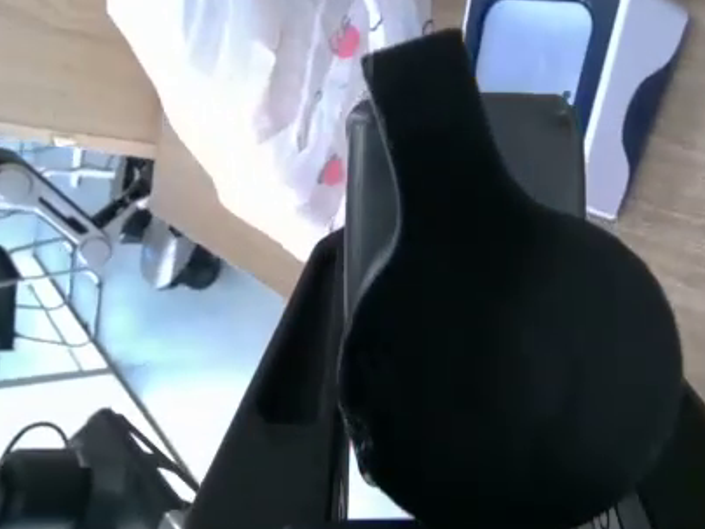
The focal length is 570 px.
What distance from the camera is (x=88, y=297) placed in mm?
2988

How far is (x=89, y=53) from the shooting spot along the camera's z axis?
2.349 ft

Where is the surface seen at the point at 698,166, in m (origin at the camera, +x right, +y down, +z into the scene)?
(0.168, -0.047, 0.265)

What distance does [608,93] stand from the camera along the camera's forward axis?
0.256 meters

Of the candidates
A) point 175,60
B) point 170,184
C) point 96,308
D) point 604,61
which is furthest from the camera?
point 96,308

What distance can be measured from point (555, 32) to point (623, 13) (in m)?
0.030

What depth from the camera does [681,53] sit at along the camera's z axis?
0.896 ft

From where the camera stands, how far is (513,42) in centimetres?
27.7

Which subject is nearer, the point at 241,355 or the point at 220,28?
the point at 220,28

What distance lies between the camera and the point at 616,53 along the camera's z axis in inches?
9.78

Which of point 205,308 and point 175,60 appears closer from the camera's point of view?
point 175,60

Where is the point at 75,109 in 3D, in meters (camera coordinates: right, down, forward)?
(-0.340, -0.192, 0.734)

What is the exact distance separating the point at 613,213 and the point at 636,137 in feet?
0.132

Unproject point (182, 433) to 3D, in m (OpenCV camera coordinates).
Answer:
(-0.639, 0.642, 2.199)

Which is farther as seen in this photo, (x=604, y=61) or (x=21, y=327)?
(x=21, y=327)

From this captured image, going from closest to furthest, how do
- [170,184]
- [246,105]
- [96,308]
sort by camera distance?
[246,105]
[170,184]
[96,308]

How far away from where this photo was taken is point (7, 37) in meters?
0.665

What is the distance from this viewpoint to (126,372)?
2.630 meters

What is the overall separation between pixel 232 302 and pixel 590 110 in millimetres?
1784

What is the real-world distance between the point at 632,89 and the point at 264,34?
37.2 cm

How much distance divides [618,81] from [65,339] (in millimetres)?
3179

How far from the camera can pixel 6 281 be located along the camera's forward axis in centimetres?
267.4

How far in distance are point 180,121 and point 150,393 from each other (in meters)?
2.195
